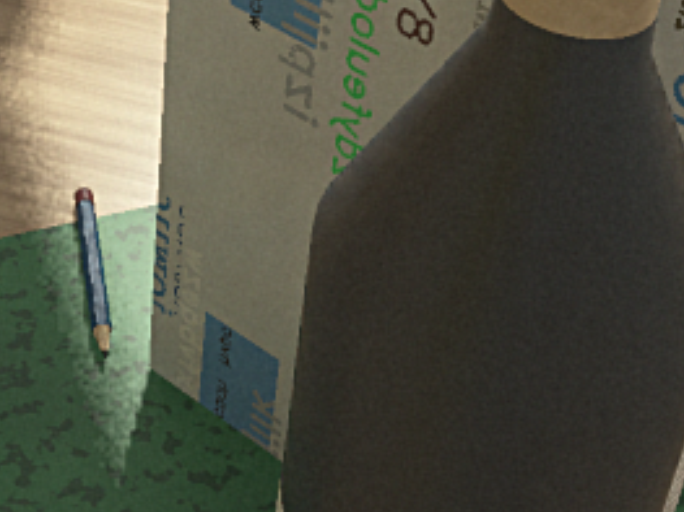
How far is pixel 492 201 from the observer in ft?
0.994

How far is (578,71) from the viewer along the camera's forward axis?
0.295 m

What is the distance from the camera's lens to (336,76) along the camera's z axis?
49.0 centimetres

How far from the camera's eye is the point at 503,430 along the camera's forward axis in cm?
31.5

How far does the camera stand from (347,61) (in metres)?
0.484

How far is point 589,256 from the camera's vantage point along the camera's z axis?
0.997 ft

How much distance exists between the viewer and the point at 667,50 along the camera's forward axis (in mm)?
410
